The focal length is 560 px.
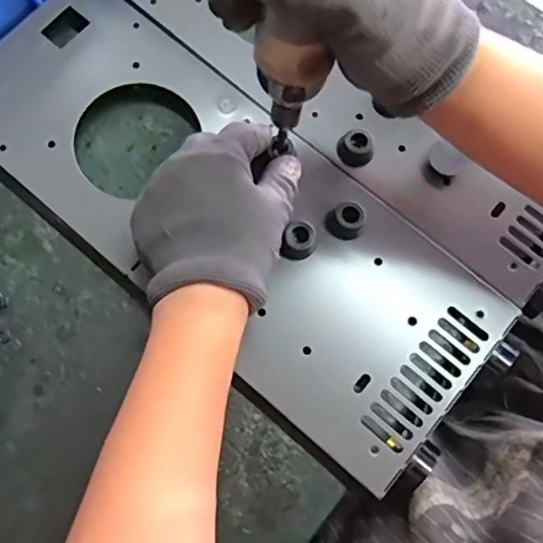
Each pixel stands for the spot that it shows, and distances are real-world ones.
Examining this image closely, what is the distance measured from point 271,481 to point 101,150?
252 millimetres

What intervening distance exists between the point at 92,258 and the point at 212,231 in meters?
0.115

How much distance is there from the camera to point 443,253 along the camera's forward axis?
1.223 ft

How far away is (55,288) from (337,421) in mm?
202

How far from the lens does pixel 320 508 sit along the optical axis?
34.0 centimetres

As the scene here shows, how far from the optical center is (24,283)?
364 millimetres

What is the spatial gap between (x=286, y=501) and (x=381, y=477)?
0.059 meters

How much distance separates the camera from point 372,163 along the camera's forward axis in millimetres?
388

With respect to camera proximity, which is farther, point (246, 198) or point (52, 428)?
point (52, 428)

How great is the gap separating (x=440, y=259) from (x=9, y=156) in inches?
11.56

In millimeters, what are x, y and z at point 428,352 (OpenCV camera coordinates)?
(98, 51, 355)

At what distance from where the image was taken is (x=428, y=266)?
1.214 ft

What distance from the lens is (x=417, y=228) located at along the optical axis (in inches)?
14.82

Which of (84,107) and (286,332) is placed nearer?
(286,332)

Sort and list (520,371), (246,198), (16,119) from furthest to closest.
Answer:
(520,371), (16,119), (246,198)

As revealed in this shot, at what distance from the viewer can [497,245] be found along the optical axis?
1.235 feet

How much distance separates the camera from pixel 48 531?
322 mm

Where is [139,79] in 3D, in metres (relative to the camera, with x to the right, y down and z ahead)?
(-0.093, -0.135, 0.394)

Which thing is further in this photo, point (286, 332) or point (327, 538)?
point (327, 538)

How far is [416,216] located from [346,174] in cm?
5.5

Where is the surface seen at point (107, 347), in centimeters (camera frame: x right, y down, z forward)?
(-10.7, 4.9, 35.7)

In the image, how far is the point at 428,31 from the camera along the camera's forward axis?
0.785ft

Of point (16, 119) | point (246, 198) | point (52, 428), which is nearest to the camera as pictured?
point (246, 198)
